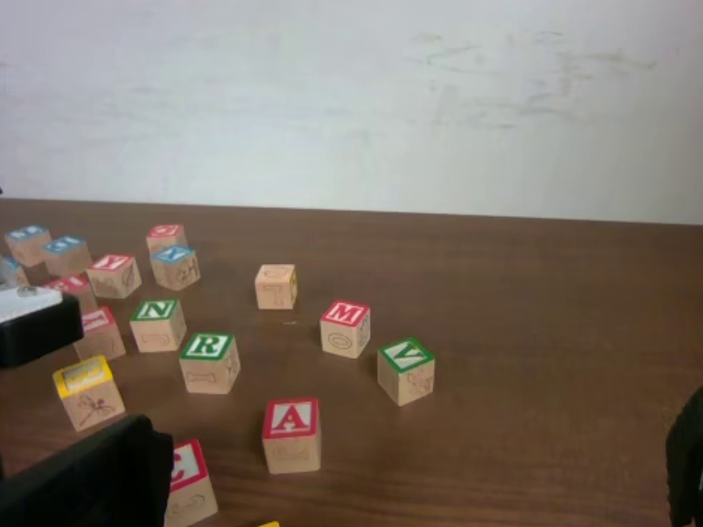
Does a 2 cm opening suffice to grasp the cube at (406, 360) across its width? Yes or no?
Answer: no
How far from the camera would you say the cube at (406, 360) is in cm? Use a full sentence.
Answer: The estimated depth of the cube at (406, 360) from the camera is 32.9 cm.
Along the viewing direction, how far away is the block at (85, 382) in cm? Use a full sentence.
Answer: The distance between the camera and the block at (85, 382) comes out to 30.7 cm.
